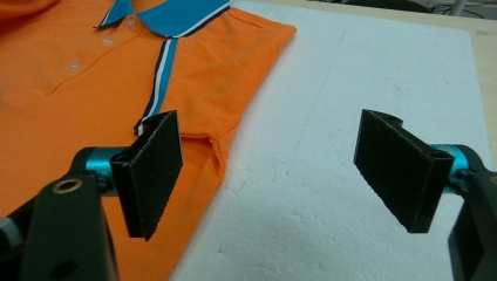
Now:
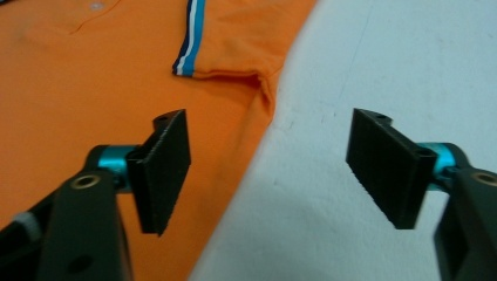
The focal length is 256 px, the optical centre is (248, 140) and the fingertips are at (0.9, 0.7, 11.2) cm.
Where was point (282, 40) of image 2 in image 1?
[239, 98]
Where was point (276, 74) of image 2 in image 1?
[227, 135]
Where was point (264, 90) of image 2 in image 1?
[215, 153]
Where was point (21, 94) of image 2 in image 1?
out of view
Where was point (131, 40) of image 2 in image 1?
[101, 100]
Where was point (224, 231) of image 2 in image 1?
out of view
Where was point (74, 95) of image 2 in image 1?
[39, 159]
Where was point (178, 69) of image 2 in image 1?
[139, 130]
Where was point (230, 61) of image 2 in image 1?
[187, 122]
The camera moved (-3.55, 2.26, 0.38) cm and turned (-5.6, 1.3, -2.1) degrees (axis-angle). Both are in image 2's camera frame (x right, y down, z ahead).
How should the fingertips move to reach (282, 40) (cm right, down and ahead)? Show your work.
Match in image 1: (239, 98)
Lens distortion: small
Without the rotation = (239, 98) rotated by (5.6, -1.3, 2.1) degrees = (235, 71)
Shift in x = 235 - 282 = -47 px
Pixels from centre = 235 - 248 = -13 px
Depth = (focal length * move right - pixels from centre * move ahead) / shift = (256 * (-3.55) - (-13) * 0.38) / (-47) = (-908.8 - (-4.94)) / (-47) = -903.86 / (-47) = 19.2 cm
Right of the camera = (x - centre x) * depth / focal length = (282 - 248) * 19.2 / 256 = 2.5 cm
Down from the camera = (y - centre y) * depth / focal length = (40 - 140) * 19.2 / 256 = -7.5 cm
Offset = (right, down, depth) - fingertips = (2.5, -7.5, 19.2) - (0.9, 0.7, 11.2) = (1.6, -8.2, 8.0) cm
Between the fingers? no
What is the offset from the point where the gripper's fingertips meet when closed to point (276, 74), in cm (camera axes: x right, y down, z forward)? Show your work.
Match in image 1: (227, 135)
Lens distortion: small
Without the rotation = (227, 135) rotated by (5.6, -1.3, 2.1) degrees = (222, 109)
Shift in x = 222 - 276 = -54 px
Pixels from centre = 222 - 248 = -26 px
Depth = (focal length * move right - pixels from centre * move ahead) / shift = (256 * (-3.55) - (-26) * 0.38) / (-54) = (-908.8 - (-9.88)) / (-54) = -898.92 / (-54) = 16.6 cm
Right of the camera = (x - centre x) * depth / focal length = (276 - 248) * 16.6 / 256 = 1.8 cm
Down from the camera = (y - centre y) * depth / focal length = (74 - 140) * 16.6 / 256 = -4.3 cm
Offset = (right, down, depth) - fingertips = (1.8, -4.3, 16.6) - (0.9, 0.7, 11.2) = (0.9, -5.0, 5.4) cm
Between the fingers? no
